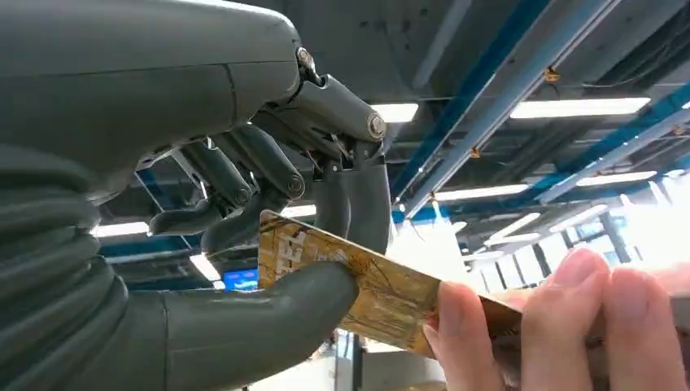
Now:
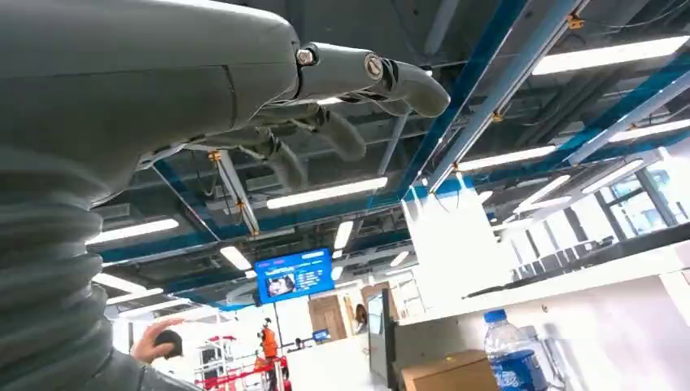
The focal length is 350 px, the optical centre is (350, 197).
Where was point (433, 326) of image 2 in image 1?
[399, 355]
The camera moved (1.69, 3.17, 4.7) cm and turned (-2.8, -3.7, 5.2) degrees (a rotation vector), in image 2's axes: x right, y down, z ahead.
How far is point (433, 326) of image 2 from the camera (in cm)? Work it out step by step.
Match in image 1: (399, 355)
Lens distortion: small
Without the rotation = (399, 355) rotated by (2.8, 3.7, -5.2) degrees = (434, 331)
Disparity in y = 331 - 326 = 5 px, too small to triangulate
Depth by eye ≈ 108.2 cm
